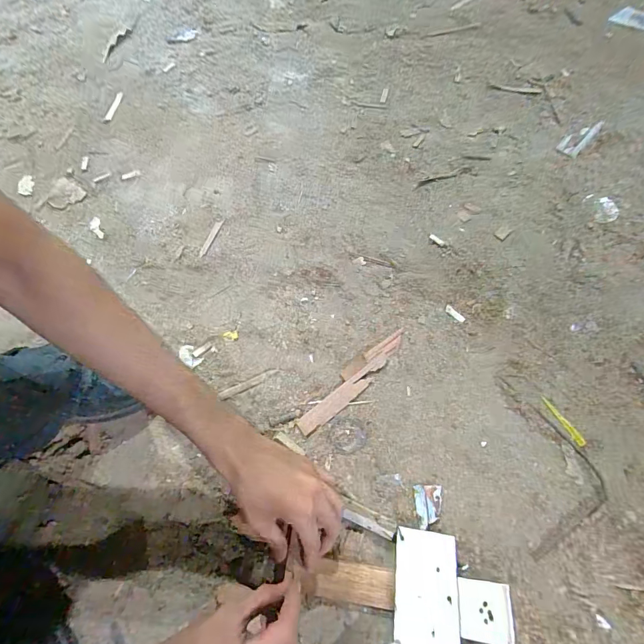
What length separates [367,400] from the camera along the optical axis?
1.600ft

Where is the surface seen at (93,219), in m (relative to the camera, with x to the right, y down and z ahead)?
(-0.375, -0.169, 0.622)

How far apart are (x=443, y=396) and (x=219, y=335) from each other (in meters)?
0.31

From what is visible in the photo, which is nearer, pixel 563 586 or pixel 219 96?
pixel 563 586

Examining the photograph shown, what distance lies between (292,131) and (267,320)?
0.37 meters

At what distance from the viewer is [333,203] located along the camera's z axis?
611mm

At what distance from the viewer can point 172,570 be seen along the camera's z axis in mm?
418

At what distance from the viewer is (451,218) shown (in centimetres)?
58.3

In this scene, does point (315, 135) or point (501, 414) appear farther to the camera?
point (315, 135)

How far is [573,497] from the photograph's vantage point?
42.7 centimetres

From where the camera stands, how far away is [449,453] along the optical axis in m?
0.45

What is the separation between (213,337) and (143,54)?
2.314 ft

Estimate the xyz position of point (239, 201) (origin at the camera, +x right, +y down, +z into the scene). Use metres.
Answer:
(-0.135, -0.199, 0.625)

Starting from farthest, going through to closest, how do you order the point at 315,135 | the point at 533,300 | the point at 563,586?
1. the point at 315,135
2. the point at 533,300
3. the point at 563,586

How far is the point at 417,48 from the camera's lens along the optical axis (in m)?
0.76

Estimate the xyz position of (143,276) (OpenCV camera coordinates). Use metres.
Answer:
(-0.270, -0.069, 0.576)

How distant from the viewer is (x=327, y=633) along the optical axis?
39.0 cm

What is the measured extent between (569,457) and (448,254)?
0.30 m

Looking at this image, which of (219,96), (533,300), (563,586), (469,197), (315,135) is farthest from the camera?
(219,96)

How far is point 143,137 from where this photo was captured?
2.319 ft

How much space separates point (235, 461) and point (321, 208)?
40.8 centimetres

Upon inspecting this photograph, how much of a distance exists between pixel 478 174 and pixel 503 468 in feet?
1.47

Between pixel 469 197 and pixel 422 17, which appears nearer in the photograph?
pixel 469 197
